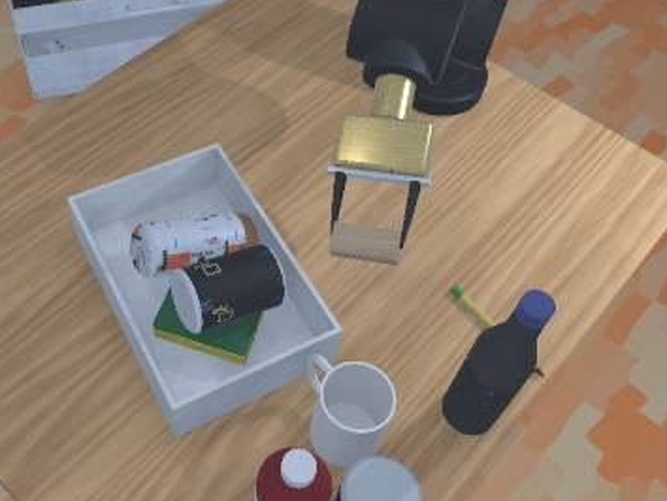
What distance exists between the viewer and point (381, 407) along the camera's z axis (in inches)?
32.43

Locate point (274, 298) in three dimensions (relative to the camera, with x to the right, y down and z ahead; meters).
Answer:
(-0.066, 0.053, 0.849)

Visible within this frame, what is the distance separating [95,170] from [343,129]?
0.349 metres

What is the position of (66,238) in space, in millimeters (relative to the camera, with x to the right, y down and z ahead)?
(-336, -15, 948)

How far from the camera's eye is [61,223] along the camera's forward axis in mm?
960

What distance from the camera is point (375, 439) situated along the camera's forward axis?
0.783 m

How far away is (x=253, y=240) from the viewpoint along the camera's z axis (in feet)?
3.025

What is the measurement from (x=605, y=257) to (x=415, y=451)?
0.379m

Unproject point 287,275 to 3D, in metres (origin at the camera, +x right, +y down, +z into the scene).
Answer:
(-0.055, 0.030, 0.912)

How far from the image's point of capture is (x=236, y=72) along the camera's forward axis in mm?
1152

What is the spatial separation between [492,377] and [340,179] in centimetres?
29.0

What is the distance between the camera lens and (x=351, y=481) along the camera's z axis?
71.1 cm

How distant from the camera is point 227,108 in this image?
1108 millimetres

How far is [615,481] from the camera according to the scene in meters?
1.763

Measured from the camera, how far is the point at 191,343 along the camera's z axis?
870 mm
